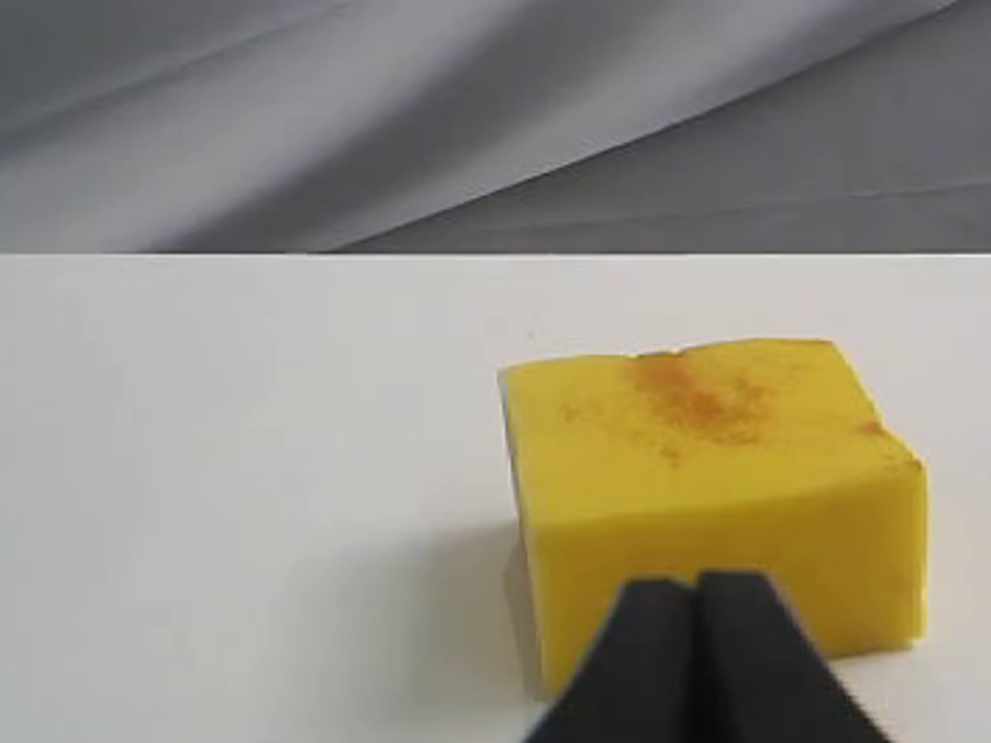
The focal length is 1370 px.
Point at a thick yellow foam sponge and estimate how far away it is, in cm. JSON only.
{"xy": [721, 456], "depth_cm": 37.5}
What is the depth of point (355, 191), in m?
1.06
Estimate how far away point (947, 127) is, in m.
1.05
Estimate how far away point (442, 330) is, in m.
0.59
